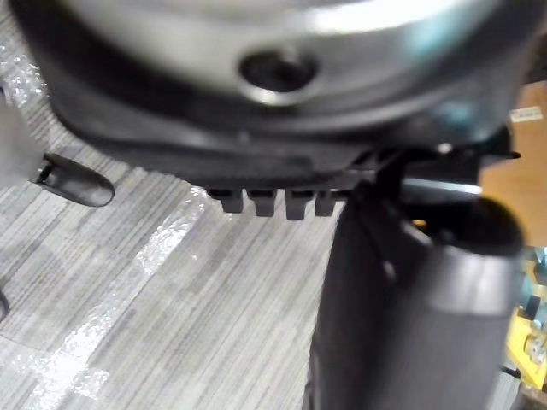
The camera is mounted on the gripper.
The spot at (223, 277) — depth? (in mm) 648
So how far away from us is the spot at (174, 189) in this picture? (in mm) 597
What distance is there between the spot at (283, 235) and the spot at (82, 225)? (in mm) 455
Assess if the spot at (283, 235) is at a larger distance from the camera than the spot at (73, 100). yes
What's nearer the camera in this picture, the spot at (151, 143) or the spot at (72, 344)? spot at (151, 143)
